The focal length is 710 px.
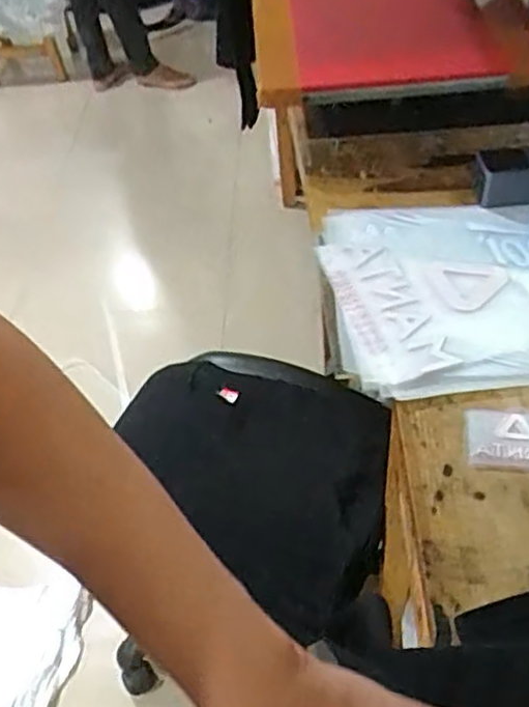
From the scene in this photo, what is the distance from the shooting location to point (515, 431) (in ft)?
2.103

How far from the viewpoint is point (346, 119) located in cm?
103.1

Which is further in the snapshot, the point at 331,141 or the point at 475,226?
the point at 331,141

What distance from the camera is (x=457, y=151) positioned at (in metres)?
1.031

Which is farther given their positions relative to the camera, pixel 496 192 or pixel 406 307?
pixel 496 192

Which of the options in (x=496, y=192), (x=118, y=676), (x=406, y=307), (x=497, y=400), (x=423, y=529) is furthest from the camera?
(x=118, y=676)

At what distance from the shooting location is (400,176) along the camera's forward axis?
1.032m

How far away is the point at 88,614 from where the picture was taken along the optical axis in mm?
1383

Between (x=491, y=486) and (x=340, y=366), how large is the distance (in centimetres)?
20.2

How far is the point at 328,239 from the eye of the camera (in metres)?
0.903

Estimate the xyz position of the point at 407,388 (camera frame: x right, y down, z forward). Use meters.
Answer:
(0.140, 0.034, 0.686)

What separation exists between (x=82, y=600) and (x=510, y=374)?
41.41 inches

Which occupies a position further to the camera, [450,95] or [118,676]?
[118,676]

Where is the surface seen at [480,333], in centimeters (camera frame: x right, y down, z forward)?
(22.4, -2.0, 73.0)

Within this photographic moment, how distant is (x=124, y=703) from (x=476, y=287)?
0.991 m

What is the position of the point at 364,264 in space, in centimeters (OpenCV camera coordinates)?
(11.6, -9.9, 82.8)

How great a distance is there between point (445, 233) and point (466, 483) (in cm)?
36.3

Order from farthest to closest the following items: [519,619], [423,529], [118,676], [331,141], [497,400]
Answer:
[118,676] > [331,141] > [497,400] > [423,529] > [519,619]

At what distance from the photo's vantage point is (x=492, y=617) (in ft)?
1.722

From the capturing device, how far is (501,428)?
643 mm

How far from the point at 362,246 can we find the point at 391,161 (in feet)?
0.761

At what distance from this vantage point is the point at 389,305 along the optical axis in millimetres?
773

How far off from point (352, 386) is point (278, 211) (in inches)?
57.08
